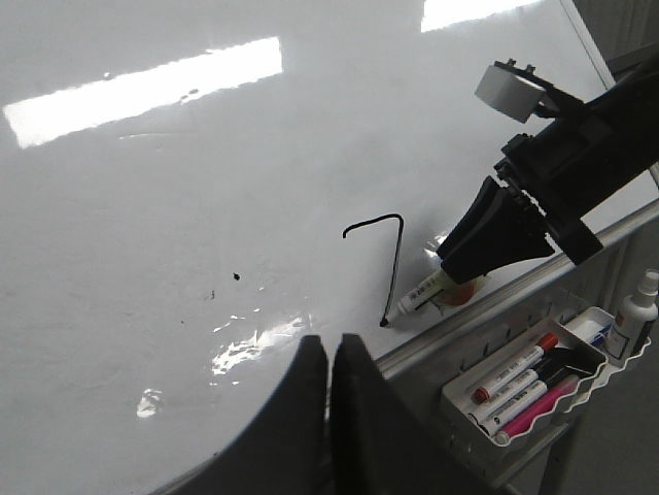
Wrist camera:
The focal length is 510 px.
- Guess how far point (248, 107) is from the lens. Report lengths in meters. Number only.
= 0.404
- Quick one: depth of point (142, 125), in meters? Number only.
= 0.365
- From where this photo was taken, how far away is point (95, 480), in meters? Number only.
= 0.300
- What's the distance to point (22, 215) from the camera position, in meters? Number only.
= 0.320
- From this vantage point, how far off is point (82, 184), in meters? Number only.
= 0.339
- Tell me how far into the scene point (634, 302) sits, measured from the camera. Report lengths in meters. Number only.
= 0.618
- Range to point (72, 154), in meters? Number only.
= 0.341
